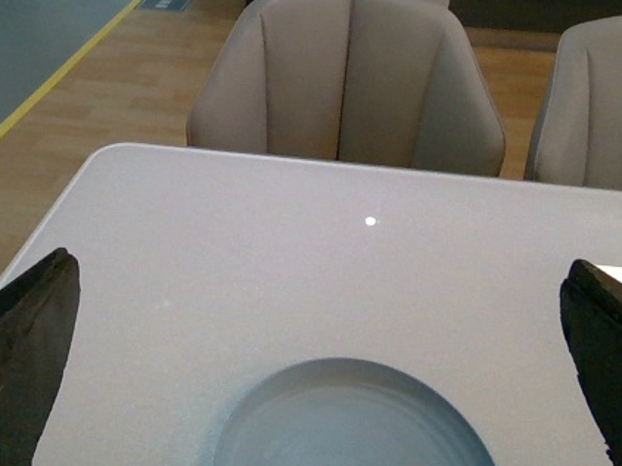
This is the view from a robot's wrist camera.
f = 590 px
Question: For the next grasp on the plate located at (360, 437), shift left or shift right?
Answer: Right.

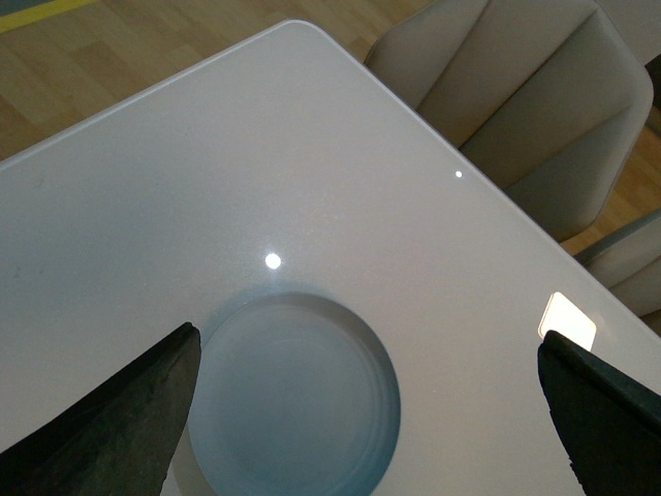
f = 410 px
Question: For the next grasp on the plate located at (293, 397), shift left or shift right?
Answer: Left.

